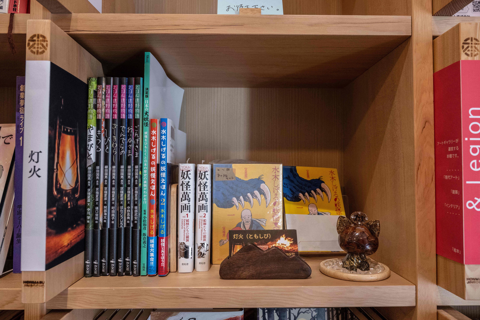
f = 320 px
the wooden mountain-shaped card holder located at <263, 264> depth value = 42.2 centimetres
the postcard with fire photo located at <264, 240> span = 9.2 centimetres
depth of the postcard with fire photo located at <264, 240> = 44.1 centimetres
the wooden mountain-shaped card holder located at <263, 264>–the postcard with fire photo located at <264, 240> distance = 3.3 centimetres
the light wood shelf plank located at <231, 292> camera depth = 39.5 centimetres
